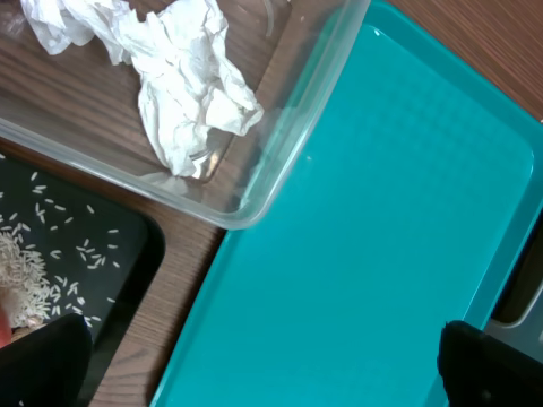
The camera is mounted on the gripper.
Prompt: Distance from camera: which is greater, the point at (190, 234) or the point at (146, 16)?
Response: point at (190, 234)

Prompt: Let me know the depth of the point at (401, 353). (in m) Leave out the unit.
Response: 0.376

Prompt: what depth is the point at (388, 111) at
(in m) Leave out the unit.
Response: 0.327

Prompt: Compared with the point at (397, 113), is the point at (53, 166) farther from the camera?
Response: Nope

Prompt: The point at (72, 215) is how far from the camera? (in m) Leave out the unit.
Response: 0.252

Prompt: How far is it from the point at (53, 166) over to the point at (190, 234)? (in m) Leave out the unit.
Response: 0.106

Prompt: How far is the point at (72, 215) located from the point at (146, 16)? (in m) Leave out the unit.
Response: 0.141

